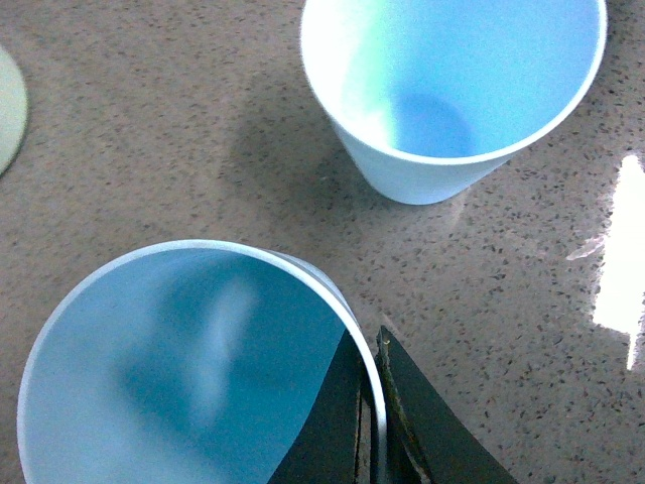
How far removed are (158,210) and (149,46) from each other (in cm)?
9.1

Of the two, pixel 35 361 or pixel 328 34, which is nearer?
pixel 35 361

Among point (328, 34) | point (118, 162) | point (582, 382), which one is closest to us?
point (328, 34)

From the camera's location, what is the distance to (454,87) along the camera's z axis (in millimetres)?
170

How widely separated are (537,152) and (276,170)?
0.395 ft

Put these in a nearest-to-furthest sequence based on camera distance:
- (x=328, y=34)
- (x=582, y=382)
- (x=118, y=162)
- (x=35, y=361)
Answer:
1. (x=35, y=361)
2. (x=328, y=34)
3. (x=582, y=382)
4. (x=118, y=162)

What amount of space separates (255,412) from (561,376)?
0.125 m

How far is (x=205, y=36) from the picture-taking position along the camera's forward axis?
21.0 cm

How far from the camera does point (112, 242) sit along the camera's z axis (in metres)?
0.201

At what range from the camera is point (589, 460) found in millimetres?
160

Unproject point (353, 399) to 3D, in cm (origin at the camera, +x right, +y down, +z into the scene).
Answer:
(0.6, 2.7, 7.2)

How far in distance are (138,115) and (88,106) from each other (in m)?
0.031

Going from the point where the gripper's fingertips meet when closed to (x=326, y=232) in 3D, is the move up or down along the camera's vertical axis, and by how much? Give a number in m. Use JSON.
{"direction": "up", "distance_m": 0.029}

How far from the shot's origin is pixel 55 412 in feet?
0.278

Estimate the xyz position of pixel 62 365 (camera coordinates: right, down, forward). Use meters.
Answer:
(-0.056, 0.025, 0.086)

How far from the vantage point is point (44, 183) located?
21.1cm

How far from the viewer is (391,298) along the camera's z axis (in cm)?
17.9

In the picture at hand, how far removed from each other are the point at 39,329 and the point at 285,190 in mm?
143

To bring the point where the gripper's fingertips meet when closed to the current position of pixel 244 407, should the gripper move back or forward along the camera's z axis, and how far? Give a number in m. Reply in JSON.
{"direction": "forward", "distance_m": 0.044}

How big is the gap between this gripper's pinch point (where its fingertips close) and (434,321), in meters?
0.084

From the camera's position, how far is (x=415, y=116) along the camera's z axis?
18.5 centimetres

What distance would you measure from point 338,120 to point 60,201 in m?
0.176

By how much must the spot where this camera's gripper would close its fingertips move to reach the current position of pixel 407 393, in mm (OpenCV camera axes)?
(7, 6, -28)

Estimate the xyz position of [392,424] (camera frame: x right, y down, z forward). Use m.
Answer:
(0.013, 0.033, 0.075)

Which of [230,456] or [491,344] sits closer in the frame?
[230,456]

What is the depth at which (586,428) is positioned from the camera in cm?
16.1

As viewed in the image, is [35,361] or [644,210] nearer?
[35,361]
